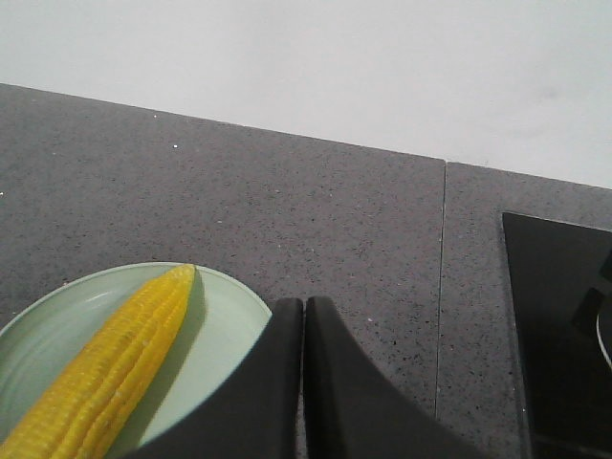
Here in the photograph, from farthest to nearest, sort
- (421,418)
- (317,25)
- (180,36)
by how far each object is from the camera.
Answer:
(180,36) > (317,25) > (421,418)

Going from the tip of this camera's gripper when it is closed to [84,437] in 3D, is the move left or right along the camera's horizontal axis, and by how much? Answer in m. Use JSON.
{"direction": "left", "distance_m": 0.116}

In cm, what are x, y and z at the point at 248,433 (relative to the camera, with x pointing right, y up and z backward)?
(-0.8, -2.9, -6.3)

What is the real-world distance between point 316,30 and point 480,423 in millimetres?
440

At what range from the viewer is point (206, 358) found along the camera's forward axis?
0.340m

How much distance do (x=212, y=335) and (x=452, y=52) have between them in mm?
400

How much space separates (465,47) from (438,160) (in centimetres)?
14.1

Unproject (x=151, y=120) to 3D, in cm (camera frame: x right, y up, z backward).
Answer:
(-21.2, 13.0, -65.7)

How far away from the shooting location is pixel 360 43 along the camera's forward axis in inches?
21.83

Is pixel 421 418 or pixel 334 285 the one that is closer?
pixel 421 418

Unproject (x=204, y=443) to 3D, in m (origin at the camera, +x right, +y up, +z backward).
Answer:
(-0.013, -0.029, -0.060)

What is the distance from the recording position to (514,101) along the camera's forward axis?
0.549 m

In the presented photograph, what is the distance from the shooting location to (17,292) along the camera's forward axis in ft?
1.281

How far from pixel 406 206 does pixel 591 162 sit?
0.237 m

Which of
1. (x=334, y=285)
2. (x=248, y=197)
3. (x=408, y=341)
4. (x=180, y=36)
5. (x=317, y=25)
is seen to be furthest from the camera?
(x=180, y=36)

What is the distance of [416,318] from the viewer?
0.392 meters

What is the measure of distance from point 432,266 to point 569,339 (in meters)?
0.123

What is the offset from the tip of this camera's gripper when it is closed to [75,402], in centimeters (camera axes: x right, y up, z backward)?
(-12.4, -7.1, -13.7)

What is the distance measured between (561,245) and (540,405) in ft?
0.658

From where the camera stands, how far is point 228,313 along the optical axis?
0.368 m

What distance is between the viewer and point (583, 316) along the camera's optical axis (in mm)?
401

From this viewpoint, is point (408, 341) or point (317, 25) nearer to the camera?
point (408, 341)

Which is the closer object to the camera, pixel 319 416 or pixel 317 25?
pixel 319 416

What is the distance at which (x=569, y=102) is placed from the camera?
1.756 feet

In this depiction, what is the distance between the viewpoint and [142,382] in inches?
11.45

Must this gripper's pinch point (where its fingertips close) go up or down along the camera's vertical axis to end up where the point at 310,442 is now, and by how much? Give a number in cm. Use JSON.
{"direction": "down", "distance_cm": 1.9}

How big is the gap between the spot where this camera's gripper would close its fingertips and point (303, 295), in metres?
0.287
